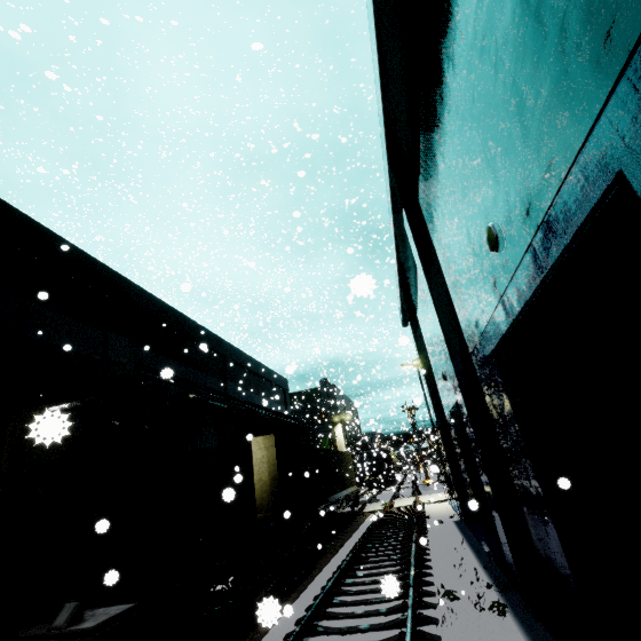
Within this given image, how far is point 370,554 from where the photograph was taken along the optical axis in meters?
13.4

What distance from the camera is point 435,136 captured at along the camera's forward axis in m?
7.48

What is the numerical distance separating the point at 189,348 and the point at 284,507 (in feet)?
31.1

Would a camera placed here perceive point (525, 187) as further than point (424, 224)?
No

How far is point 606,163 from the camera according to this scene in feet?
9.21

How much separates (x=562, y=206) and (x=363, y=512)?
2739 cm

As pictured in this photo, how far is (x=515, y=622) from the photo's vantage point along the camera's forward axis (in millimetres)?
6813

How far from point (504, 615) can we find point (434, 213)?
8479 mm

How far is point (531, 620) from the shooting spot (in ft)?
22.2

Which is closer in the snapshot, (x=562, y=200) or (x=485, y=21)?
(x=562, y=200)

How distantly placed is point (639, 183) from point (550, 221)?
4.38 feet

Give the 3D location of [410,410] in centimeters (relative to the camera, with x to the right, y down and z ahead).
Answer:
(1175, 1167, 4861)

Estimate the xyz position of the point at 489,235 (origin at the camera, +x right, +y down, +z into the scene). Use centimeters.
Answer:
(246, -126, 530)

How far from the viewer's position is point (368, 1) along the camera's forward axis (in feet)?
21.2

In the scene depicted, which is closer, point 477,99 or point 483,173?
point 477,99

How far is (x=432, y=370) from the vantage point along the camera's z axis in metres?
19.1

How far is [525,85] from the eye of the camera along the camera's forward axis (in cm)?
363

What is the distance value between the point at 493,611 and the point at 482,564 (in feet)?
13.3

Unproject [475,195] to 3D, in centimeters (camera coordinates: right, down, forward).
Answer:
(255, -208, 595)

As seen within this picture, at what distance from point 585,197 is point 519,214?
1.41 m

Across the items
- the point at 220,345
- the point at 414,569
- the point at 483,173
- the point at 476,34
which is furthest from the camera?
the point at 220,345

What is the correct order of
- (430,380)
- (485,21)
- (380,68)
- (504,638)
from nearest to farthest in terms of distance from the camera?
(485,21) → (504,638) → (380,68) → (430,380)

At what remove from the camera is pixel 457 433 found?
16023 millimetres
